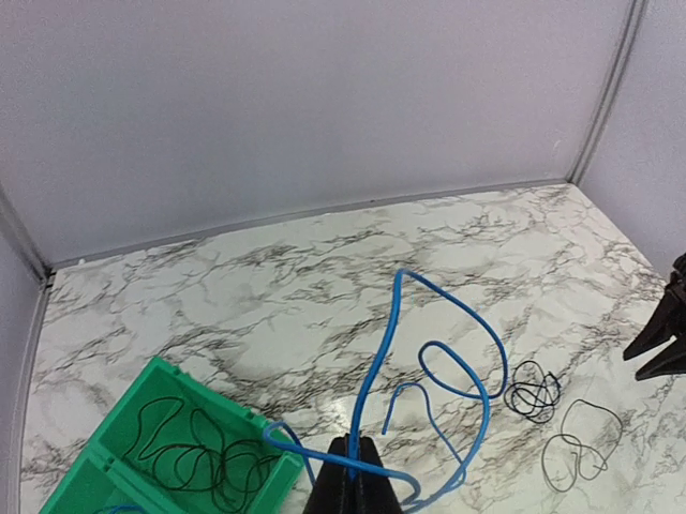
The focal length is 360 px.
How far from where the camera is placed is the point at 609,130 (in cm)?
64.7

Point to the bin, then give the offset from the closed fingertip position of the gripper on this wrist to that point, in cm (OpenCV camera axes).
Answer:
(155, 375), offset (-19.7, 5.9, 22.6)

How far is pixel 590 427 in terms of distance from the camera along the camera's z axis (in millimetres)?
355

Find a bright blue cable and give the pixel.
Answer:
(377,365)

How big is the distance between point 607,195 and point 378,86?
23.99 inches

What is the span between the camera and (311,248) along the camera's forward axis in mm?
553

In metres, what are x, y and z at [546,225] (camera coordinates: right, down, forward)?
(0.377, -0.074, 0.623)

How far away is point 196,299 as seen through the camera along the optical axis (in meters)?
0.48

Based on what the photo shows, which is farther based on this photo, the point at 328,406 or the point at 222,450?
the point at 328,406

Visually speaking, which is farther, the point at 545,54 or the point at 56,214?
the point at 545,54

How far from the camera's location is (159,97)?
0.41m

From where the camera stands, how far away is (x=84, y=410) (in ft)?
1.13

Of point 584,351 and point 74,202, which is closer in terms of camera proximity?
point 584,351

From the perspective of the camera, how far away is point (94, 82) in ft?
1.19

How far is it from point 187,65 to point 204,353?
0.38 m

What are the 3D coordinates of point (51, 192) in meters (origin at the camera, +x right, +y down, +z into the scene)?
(-0.479, -0.116, 0.439)

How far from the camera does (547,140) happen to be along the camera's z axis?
67.7 centimetres

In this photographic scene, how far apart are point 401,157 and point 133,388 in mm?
534

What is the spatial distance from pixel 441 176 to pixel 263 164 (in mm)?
336
